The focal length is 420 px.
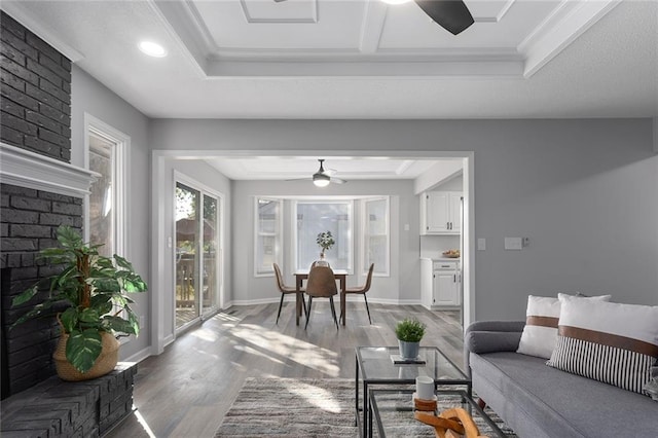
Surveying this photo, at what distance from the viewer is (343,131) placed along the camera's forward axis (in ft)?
14.1

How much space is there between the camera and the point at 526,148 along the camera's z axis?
4254 millimetres

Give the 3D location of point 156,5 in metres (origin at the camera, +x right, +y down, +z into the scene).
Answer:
(-0.92, -1.14, 2.21)

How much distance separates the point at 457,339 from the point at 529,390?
9.75 feet

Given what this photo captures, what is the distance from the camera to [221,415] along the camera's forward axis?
271 cm

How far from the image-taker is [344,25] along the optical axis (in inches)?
105

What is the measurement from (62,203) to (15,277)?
56cm

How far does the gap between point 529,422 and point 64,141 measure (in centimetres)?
315

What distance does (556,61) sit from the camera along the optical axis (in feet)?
9.45

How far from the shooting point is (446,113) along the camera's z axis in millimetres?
4086

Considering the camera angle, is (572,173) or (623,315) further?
(572,173)

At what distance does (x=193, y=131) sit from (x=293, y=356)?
2501 millimetres

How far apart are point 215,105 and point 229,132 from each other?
48cm

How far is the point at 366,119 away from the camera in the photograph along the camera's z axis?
429cm

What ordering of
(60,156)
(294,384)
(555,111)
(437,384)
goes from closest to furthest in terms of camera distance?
1. (437,384)
2. (60,156)
3. (294,384)
4. (555,111)

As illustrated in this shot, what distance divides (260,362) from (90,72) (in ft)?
9.23

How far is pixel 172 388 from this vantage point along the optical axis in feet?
10.6

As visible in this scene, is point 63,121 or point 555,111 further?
point 555,111

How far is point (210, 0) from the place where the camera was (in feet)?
7.89

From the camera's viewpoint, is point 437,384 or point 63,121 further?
point 63,121

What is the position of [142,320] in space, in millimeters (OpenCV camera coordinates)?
(-1813, 984, 4035)

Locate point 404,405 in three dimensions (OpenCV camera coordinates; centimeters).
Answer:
(34, 85, 189)

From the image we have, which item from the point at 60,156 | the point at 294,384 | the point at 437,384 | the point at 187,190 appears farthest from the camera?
the point at 187,190
